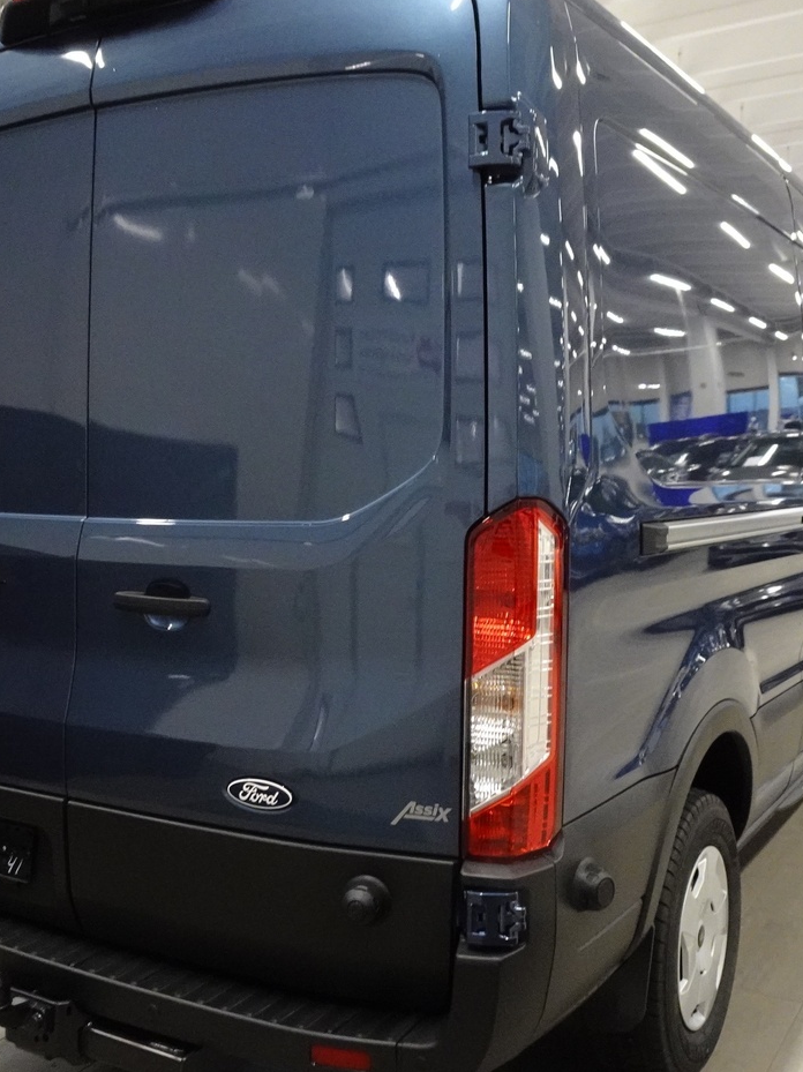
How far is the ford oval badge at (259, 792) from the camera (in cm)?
211.7
